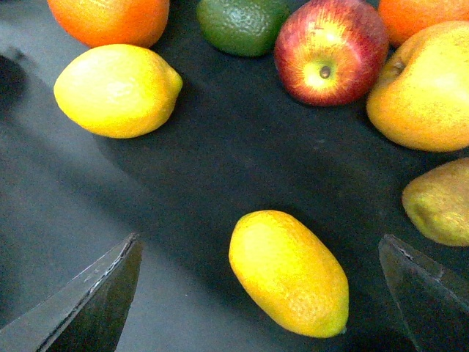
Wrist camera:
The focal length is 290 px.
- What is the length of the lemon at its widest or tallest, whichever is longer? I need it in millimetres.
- 86 mm
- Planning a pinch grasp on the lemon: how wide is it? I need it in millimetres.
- 51 mm
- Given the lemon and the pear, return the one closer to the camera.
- the lemon
